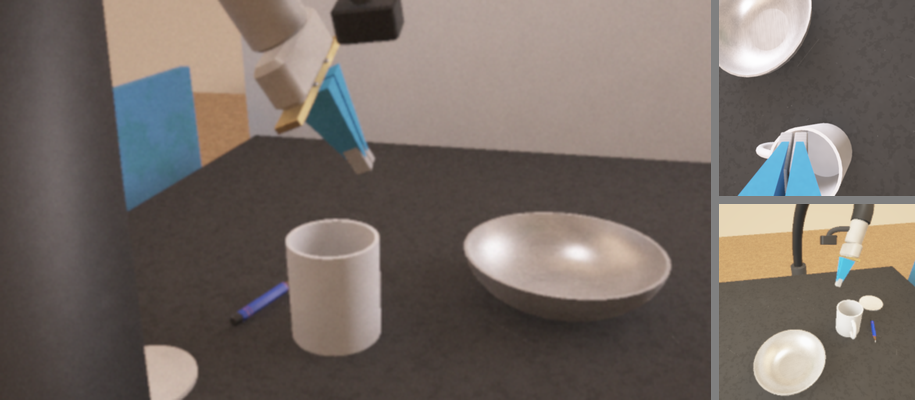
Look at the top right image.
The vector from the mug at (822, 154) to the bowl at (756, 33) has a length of 234mm.
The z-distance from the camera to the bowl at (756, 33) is 320mm.
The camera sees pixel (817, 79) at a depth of 284mm.
